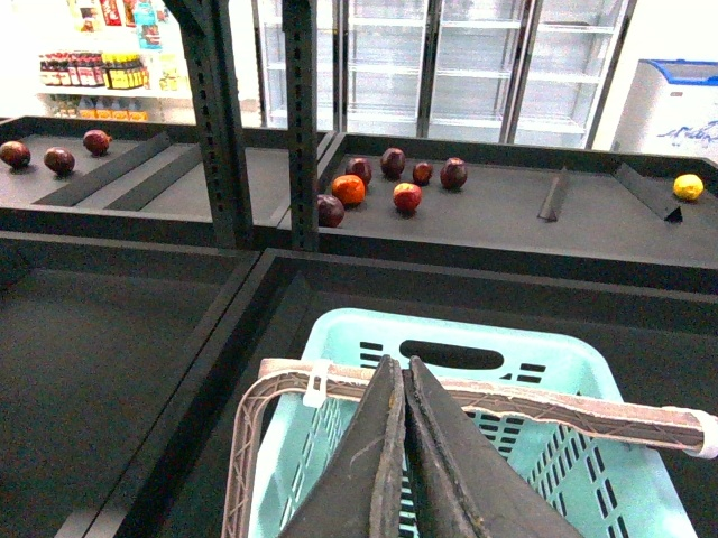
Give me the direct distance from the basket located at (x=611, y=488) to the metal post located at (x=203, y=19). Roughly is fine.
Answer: around 75 cm
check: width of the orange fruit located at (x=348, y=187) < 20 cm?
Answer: yep
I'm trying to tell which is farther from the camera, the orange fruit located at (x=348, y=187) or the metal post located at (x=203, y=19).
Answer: the orange fruit
